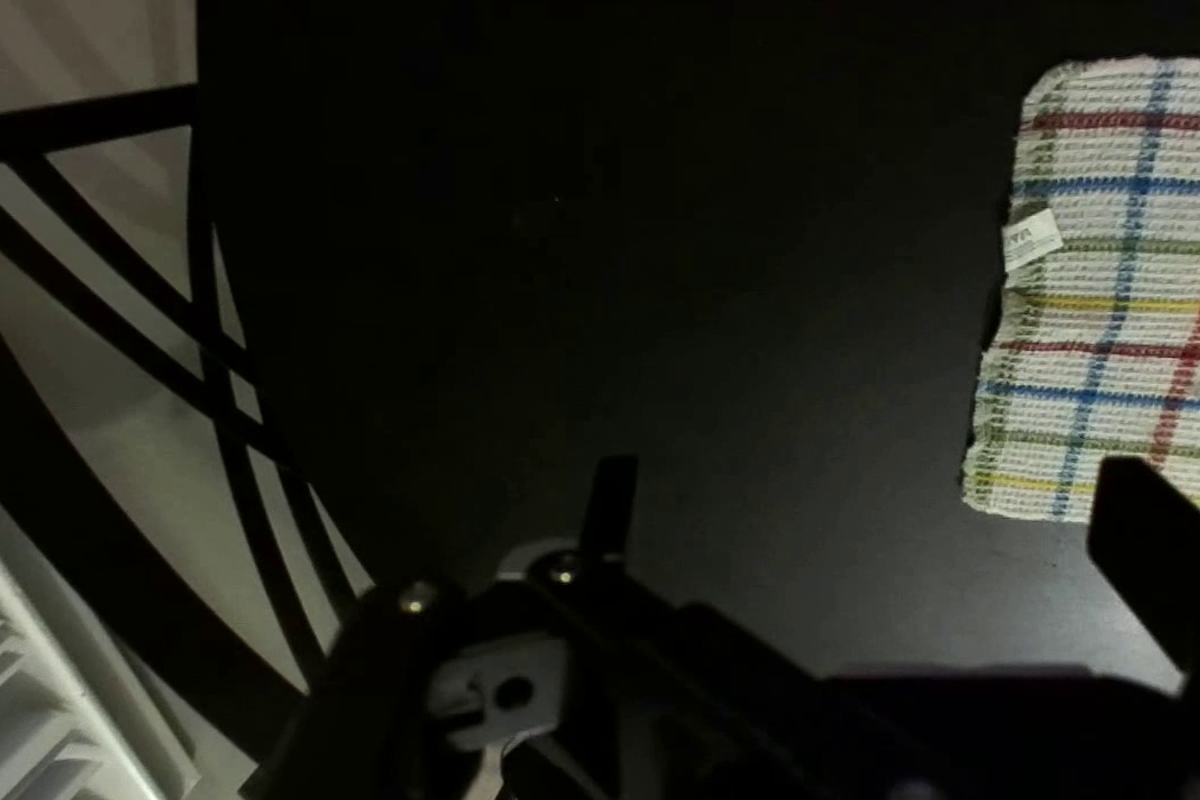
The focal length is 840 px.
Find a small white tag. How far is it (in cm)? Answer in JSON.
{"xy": [1029, 238], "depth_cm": 40.7}
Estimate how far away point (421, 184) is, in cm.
47.9
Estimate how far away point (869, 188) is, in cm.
42.2
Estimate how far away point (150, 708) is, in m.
0.628
